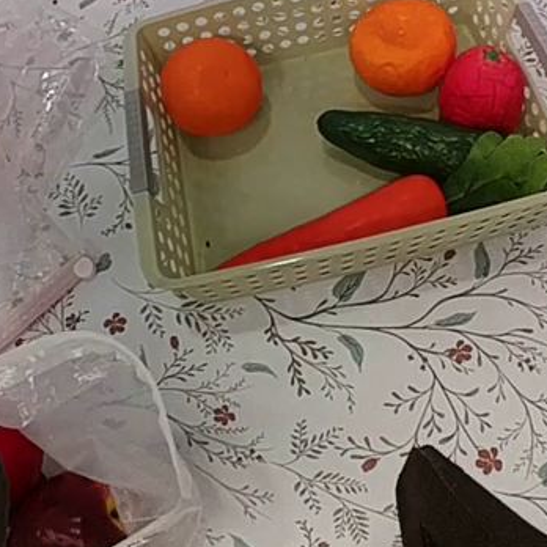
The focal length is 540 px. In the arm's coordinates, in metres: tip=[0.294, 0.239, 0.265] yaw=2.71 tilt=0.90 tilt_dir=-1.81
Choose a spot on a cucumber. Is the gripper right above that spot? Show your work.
Cucumber: at (404, 145)
Where the gripper would land: (297, 451)
Offset right in the image ≈ 0.092 m
Offset up in the image ≈ 0.189 m
Image right, in the arm's axes = (cos(yaw), sin(yaw)) = (cos(2.71), sin(2.71)) = (-0.908, 0.418)
Image up, in the arm's axes = (-sin(yaw), cos(yaw)) = (-0.418, -0.908)
Move = offset right × image right + offset up × image up = 0.092 × (-0.908, 0.418) + 0.189 × (-0.418, -0.908) = (-0.163, -0.133) m
Target = tip + move = (0.294, 0.239) + (-0.163, -0.133) = (0.131, 0.106) m
Length of the move = √((-0.163)² + (-0.133)²) = 0.210 m
Lined up (within 0.02 m)? 0.210 ≥ 0.02, so no
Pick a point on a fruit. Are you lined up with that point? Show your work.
Fruit: at (212, 79)
Where the gripper would land: (297, 451)
Offset right in the image ≈ -0.032 m
Offset up in the image ≈ 0.244 m
Image right, in the arm's axes = (cos(yaw), sin(yaw)) = (cos(2.71), sin(2.71)) = (-0.908, 0.418)
Image up, in the arm's axes = (-sin(yaw), cos(yaw)) = (-0.418, -0.908)
Move = offset right × image right + offset up × image up = -0.032 × (-0.908, 0.418) + 0.244 × (-0.418, -0.908) = (-0.073, -0.235) m
Target = tip + move = (0.294, 0.239) + (-0.073, -0.235) = (0.221, 0.004) m
Length of the move = √((-0.073)² + (-0.235)²) = 0.246 m
Lined up (within 0.02 m)? 0.246 ≥ 0.02, so no
